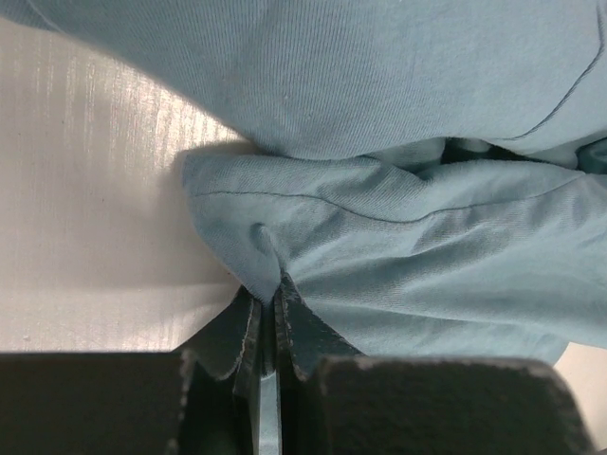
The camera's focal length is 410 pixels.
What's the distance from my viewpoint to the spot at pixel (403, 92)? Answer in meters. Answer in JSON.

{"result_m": 0.130}

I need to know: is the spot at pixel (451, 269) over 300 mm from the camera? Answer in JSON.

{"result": false}

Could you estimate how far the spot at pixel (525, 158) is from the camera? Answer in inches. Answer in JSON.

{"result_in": 7.2}

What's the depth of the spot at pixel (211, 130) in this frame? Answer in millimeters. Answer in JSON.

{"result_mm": 126}

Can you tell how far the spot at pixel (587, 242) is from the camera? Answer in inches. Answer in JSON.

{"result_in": 7.7}

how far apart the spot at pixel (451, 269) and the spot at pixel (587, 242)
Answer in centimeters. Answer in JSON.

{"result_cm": 7.7}

